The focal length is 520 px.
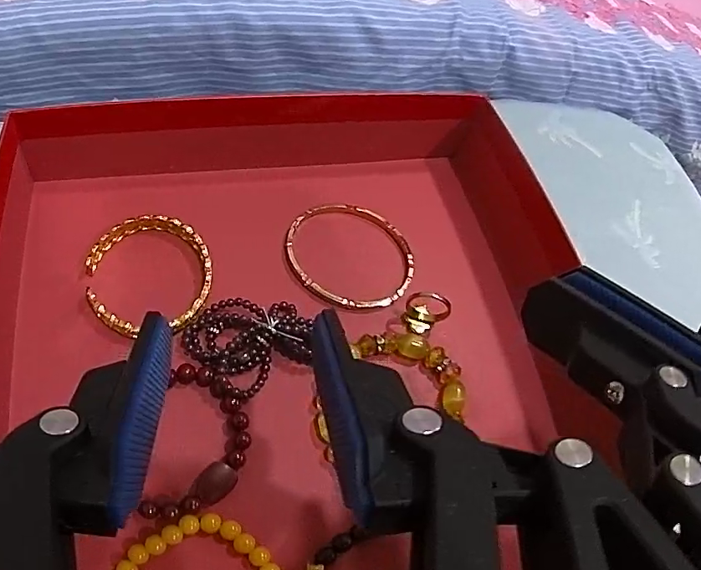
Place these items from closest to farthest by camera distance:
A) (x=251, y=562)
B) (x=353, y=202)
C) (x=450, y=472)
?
(x=450, y=472)
(x=251, y=562)
(x=353, y=202)

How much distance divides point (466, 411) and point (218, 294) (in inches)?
4.72

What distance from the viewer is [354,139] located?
25.6 centimetres

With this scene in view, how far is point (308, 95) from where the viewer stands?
22.3 cm

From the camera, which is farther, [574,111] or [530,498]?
[574,111]

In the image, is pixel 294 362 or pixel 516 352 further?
pixel 516 352

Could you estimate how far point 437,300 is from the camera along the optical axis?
0.243m

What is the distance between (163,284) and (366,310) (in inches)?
3.56

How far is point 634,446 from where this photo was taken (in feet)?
0.290

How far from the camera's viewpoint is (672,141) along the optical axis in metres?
0.436

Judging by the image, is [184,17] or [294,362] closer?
[294,362]

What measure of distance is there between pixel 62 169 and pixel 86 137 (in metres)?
0.025

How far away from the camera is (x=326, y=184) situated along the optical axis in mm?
261

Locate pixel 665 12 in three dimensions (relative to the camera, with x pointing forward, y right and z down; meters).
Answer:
(0.487, 0.415, -0.300)

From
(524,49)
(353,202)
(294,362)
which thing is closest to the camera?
(294,362)

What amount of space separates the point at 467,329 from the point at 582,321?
0.120 meters

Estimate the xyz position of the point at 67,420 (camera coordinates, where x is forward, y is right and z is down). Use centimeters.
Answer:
(7.4, -4.5, 2.4)

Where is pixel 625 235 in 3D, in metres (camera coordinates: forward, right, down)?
(0.296, 0.178, -0.023)

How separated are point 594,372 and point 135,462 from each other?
96mm

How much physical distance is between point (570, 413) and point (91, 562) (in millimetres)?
203

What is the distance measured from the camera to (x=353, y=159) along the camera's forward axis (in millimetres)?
268

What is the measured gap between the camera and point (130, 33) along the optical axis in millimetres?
257

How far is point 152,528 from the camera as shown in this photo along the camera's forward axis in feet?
0.540
